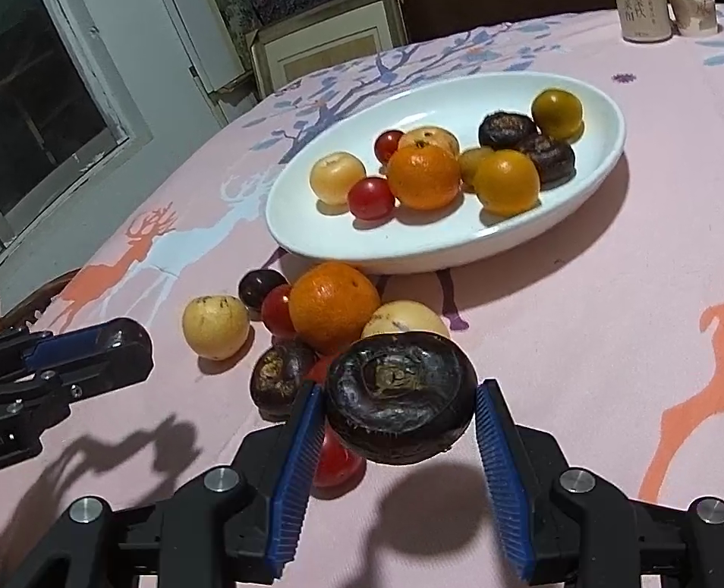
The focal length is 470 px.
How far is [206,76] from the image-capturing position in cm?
155.2

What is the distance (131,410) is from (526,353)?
9.60 inches

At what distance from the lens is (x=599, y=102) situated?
0.278m

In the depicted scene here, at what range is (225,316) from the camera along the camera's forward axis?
0.264 metres

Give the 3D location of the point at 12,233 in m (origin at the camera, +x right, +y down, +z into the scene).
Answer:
(-1.063, -0.167, 1.114)

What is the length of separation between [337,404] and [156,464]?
173 mm

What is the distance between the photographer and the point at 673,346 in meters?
0.164

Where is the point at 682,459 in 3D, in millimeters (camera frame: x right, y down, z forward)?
(112, 61, 130)

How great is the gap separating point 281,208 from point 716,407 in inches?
11.59

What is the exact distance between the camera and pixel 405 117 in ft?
1.331

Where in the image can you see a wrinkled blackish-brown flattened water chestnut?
(401,408)

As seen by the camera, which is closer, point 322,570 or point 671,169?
point 322,570

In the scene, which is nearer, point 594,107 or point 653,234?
point 653,234

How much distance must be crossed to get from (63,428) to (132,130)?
1.419 meters

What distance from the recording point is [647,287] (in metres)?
0.192

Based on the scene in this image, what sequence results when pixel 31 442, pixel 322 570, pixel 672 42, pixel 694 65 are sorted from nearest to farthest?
pixel 31 442 < pixel 322 570 < pixel 694 65 < pixel 672 42

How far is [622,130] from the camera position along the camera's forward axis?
236 millimetres

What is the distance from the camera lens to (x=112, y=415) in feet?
0.919
